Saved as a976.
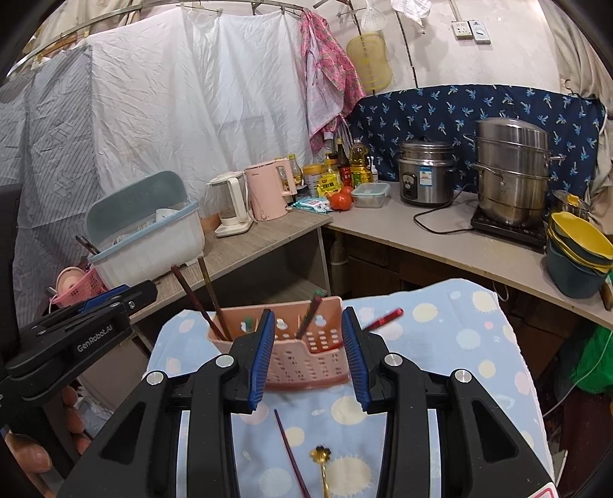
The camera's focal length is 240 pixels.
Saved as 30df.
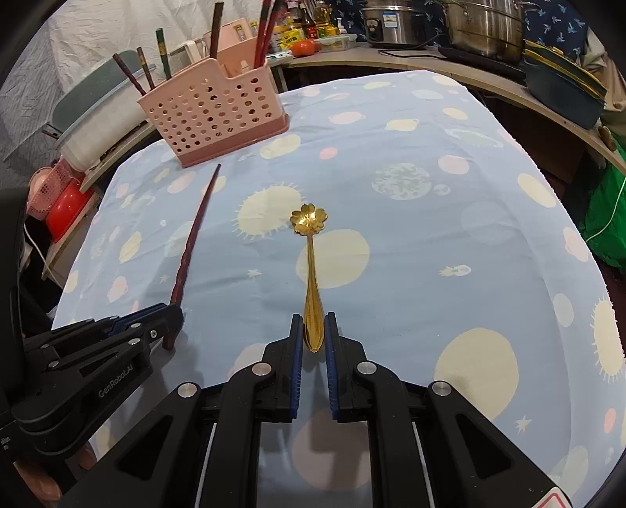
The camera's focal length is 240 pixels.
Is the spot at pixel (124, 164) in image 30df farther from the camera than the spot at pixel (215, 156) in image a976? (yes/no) No
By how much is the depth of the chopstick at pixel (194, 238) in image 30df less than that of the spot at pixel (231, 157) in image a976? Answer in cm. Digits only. 74.3
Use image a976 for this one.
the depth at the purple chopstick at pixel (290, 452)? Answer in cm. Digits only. 25.2
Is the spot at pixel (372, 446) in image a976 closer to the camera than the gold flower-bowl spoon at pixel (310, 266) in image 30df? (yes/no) No
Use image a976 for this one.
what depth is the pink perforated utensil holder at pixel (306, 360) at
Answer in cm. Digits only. 30.7
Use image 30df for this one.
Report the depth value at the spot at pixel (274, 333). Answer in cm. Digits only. 14.5
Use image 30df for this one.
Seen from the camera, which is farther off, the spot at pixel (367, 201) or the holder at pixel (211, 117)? holder at pixel (211, 117)
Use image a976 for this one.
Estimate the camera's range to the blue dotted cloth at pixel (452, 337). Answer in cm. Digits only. 35.0
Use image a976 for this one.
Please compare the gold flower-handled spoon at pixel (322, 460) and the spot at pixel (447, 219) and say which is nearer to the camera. gold flower-handled spoon at pixel (322, 460)
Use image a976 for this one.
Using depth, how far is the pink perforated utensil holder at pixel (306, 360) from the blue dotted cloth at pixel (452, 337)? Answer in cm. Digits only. 26.1
